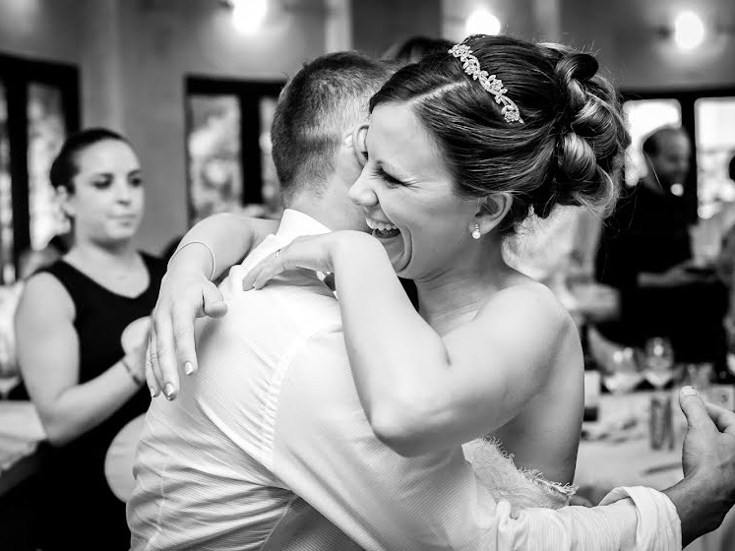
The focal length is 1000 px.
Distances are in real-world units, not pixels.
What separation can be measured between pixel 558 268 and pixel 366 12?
4.67 metres

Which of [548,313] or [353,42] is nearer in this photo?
[548,313]

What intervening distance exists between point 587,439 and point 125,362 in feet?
4.19

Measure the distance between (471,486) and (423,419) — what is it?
20cm

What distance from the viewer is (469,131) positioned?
1.35 metres

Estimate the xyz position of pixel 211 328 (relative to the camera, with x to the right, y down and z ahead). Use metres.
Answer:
(-0.21, 0.07, 1.36)

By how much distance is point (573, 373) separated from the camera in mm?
1490

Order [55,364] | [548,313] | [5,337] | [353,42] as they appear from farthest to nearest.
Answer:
[353,42], [5,337], [55,364], [548,313]

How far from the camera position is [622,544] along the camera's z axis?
1296mm

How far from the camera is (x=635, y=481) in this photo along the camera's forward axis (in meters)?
2.35

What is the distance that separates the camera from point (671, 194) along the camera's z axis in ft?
16.7

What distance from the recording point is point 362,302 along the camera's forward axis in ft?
3.84

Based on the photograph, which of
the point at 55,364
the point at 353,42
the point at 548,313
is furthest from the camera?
the point at 353,42

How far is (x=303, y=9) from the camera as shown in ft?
32.1

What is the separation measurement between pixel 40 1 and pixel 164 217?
2.15 metres

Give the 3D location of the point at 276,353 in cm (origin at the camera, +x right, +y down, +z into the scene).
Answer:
(-11, 10, 124)

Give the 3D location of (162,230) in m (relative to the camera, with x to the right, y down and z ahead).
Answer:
(-1.86, -0.41, 9.09)

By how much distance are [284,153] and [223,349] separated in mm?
390

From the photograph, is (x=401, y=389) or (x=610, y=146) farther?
(x=610, y=146)

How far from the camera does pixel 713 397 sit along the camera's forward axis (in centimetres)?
272

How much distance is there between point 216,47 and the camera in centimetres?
951

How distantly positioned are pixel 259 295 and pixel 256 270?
0.05 metres

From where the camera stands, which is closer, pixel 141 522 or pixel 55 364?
pixel 141 522
